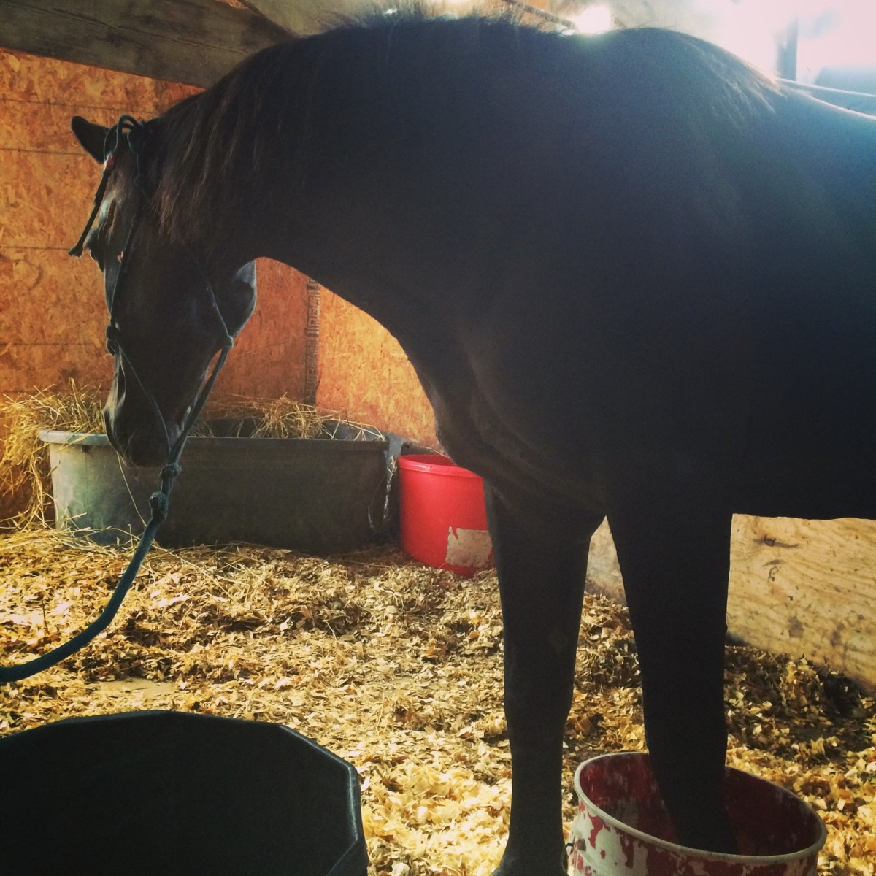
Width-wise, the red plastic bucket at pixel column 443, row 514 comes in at 28 centimetres.
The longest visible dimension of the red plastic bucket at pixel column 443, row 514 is 40 centimetres.
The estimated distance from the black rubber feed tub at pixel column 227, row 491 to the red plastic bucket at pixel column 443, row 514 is 68 centimetres.
